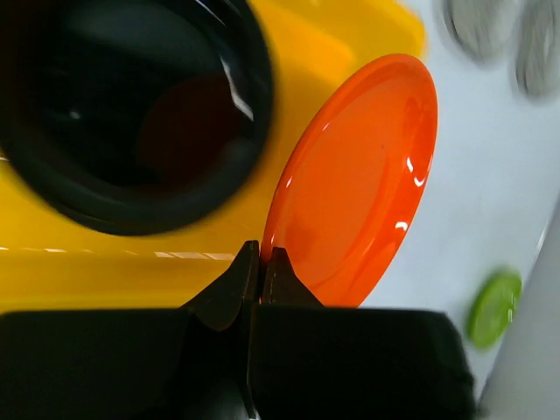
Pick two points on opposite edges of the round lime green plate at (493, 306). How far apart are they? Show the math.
Physical size ≈ 16.2 cm
Edge pixels: (474, 347), (513, 268)
Apparent size = √((513 - 474)² + (347 - 268)²) = 88 px
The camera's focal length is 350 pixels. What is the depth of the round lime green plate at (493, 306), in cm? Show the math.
Depth = focal length × physical size / apparent size = 350 × 16.2 / 88 = 64.4 cm
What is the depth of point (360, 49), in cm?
26.2
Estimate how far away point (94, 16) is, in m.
0.175
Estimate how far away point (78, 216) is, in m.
0.175
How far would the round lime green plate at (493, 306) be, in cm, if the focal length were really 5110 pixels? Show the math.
Depth = focal length × physical size / apparent size = 5110 × 16.2 / 88 = 940.7 cm
